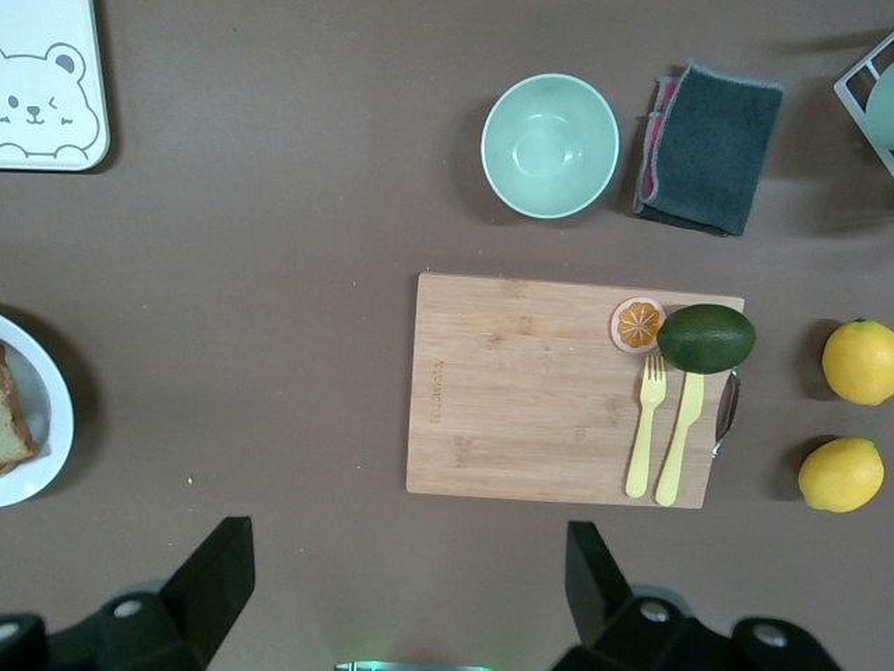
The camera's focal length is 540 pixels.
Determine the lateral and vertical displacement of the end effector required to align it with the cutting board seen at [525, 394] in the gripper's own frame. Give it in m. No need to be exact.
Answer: You'd move 0.09 m to the right and 0.05 m down.
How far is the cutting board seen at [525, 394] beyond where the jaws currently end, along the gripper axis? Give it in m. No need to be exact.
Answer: 0.39 m from the fingertips.
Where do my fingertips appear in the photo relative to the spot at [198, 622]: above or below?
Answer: The fingertips appear above the spot at [198, 622] in the photo.
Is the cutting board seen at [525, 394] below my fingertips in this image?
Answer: No.
